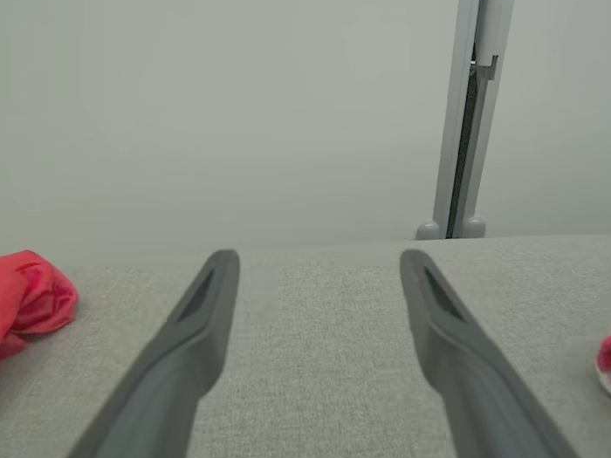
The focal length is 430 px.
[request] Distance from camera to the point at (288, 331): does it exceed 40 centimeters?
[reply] No
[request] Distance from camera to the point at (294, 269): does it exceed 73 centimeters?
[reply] No
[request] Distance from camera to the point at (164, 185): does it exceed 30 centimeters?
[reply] Yes
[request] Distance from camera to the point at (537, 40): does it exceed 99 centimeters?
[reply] No
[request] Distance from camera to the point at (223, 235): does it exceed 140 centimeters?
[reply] No
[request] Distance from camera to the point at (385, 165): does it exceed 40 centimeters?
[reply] Yes
